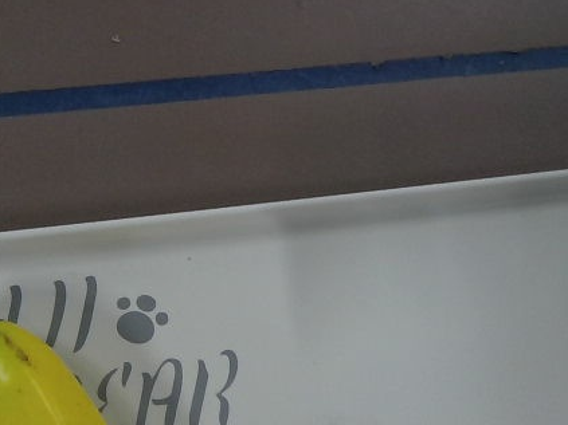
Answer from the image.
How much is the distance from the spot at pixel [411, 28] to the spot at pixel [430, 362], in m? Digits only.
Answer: 0.143
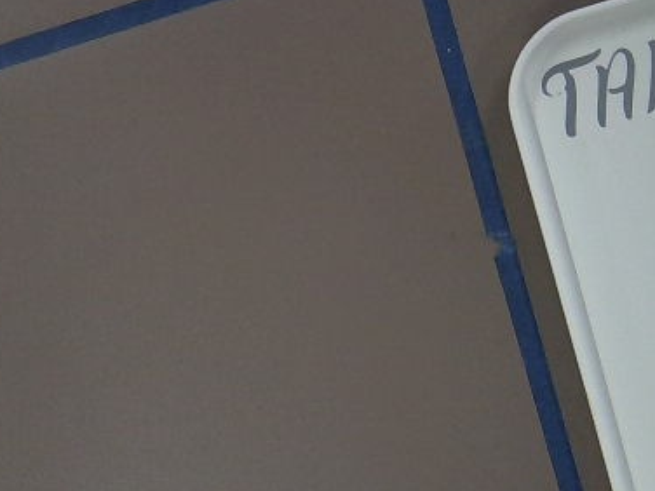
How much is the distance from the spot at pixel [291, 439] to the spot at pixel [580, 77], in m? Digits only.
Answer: 0.197
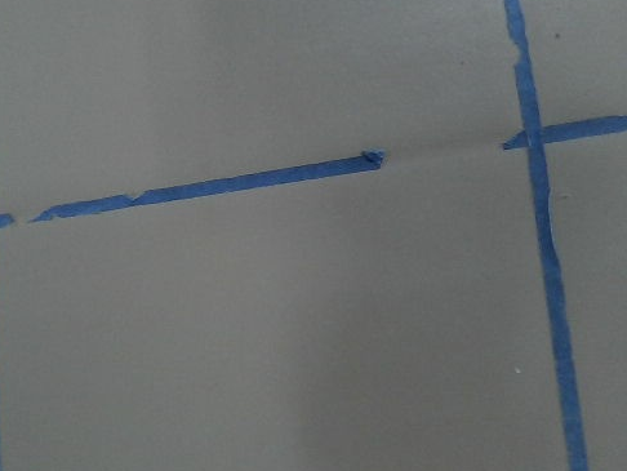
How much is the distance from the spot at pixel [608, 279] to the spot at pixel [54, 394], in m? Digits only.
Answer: 0.372
